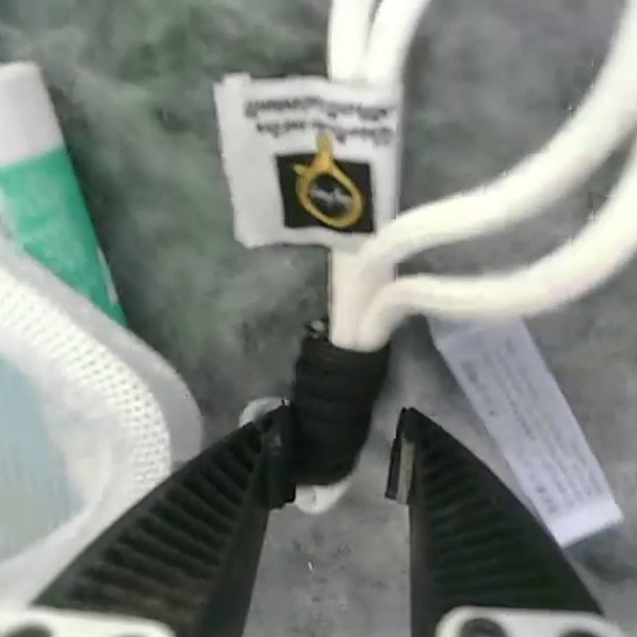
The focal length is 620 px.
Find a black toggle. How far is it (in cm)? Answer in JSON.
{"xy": [333, 377], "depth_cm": 11.6}
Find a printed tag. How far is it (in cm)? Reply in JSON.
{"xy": [310, 156], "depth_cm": 11.2}
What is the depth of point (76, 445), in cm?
13.1
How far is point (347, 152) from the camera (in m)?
0.111
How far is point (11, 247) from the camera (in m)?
0.100
